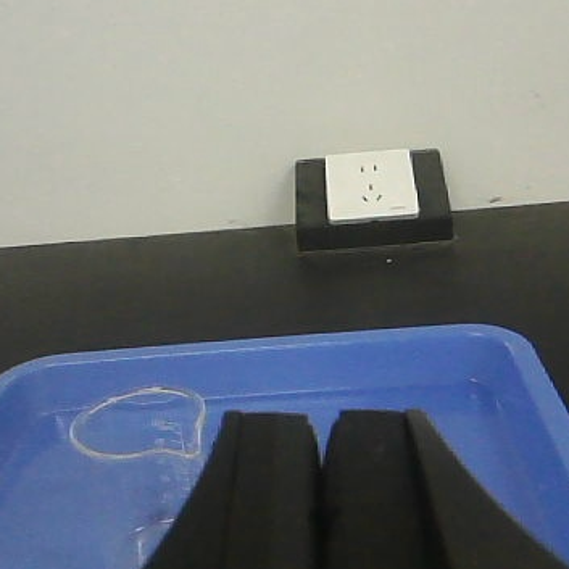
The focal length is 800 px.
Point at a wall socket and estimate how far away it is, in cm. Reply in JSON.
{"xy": [373, 186], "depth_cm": 77.0}
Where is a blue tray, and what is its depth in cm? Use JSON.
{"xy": [290, 348], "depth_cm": 50.1}
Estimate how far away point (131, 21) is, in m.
0.772
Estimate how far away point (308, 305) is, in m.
0.639
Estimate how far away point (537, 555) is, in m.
0.079
